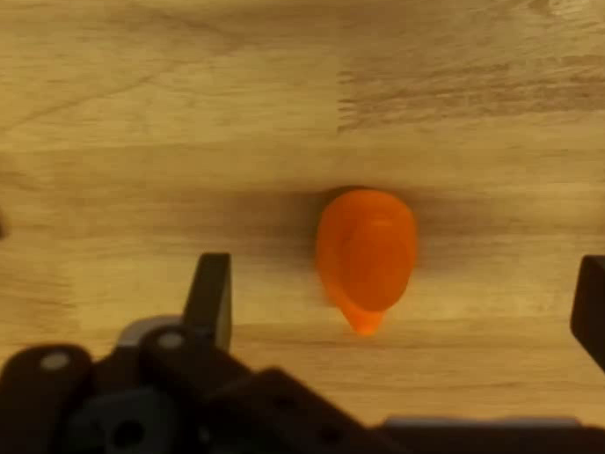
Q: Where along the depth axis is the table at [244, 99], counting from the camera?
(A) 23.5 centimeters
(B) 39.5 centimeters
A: (A) 23.5 centimeters
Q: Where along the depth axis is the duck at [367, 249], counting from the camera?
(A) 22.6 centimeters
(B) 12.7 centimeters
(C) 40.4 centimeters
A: (A) 22.6 centimeters
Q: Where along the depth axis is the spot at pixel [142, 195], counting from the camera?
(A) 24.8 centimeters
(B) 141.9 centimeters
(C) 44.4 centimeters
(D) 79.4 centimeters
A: (A) 24.8 centimeters
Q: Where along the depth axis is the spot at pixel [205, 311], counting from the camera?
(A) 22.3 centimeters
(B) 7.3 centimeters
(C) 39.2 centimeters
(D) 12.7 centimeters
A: (D) 12.7 centimeters
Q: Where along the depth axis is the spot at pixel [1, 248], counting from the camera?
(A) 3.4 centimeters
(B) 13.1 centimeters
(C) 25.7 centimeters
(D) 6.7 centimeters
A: (C) 25.7 centimeters
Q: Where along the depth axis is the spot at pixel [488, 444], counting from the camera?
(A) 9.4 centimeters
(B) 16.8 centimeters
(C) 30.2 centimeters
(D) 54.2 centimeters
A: (A) 9.4 centimeters
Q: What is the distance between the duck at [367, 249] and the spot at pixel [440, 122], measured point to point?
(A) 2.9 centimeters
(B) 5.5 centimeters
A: (B) 5.5 centimeters
